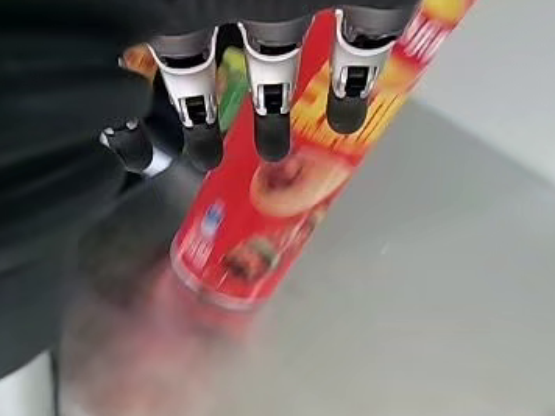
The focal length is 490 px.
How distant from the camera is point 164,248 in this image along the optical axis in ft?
0.864

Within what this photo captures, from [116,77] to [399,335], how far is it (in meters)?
0.316

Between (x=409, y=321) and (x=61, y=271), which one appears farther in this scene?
(x=409, y=321)

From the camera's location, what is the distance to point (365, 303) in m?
0.341

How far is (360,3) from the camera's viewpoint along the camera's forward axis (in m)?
0.089

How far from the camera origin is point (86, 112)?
0.059 metres

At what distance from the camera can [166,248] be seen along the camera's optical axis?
0.866 feet

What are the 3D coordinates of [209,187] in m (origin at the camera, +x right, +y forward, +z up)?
(-0.037, 0.264, 0.011)

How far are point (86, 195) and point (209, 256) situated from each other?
209 millimetres

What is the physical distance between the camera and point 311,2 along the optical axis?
84mm

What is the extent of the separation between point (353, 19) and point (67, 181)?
0.080 metres

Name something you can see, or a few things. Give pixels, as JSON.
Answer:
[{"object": "red can", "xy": [301, 187]}]

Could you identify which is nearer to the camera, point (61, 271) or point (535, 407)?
point (61, 271)

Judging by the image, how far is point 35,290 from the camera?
0.065 m

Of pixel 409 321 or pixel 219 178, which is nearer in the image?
pixel 219 178

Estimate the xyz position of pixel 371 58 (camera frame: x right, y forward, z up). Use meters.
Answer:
(0.026, 0.135, 0.041)

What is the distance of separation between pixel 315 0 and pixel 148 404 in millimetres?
177

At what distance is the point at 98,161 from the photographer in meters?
0.065
